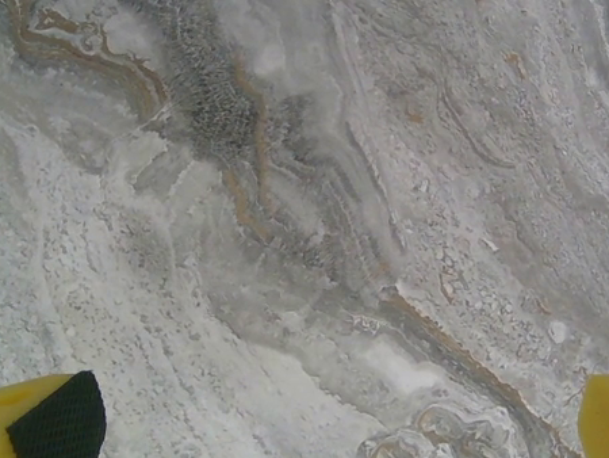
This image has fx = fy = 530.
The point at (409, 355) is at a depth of 221 millimetres.
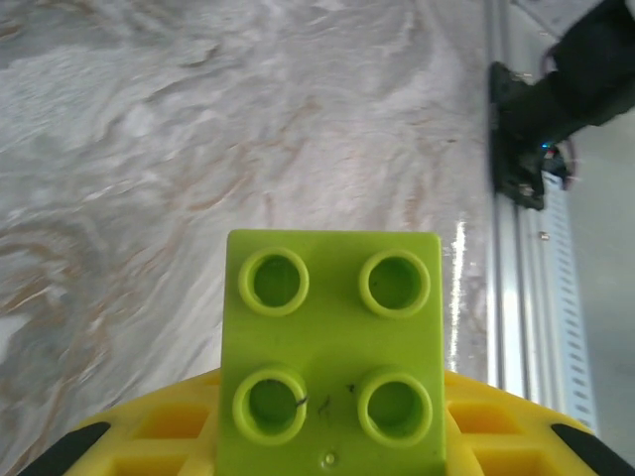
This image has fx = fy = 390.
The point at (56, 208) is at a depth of 190 millimetres.
